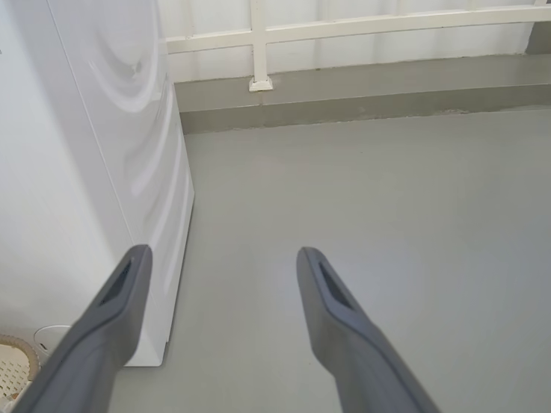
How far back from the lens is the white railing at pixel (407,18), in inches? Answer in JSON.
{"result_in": 41.4}
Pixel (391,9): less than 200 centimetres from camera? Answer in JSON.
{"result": true}
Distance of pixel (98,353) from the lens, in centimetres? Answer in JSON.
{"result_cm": 6.9}
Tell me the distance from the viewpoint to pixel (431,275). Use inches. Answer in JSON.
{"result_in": 25.6}
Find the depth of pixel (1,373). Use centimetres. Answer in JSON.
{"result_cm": 43.8}
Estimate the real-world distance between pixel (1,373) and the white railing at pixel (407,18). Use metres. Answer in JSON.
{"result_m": 1.194}
